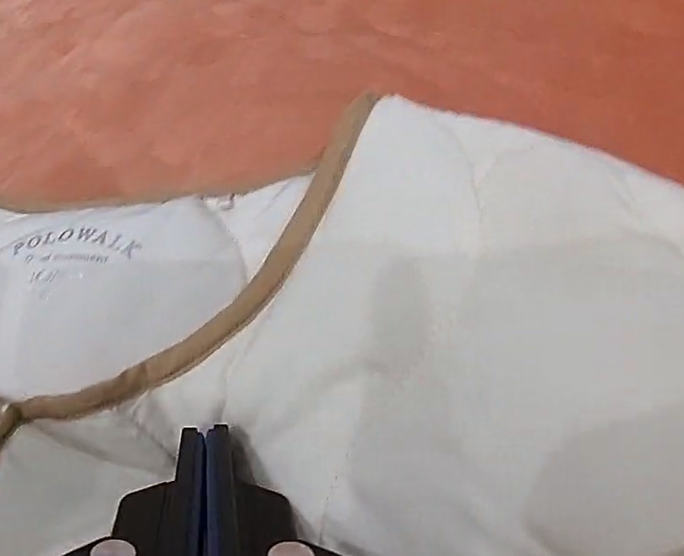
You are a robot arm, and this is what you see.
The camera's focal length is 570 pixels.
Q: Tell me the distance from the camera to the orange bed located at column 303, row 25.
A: 22.5cm
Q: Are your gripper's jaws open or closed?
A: My gripper's jaws look closed, with their tips pressed together.
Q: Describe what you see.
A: A white garment with brown edging lies on an orange surface, with my black gripper in front of it.
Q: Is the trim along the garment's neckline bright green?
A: No, the trim is brown.
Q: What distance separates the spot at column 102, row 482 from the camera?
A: 10.6cm
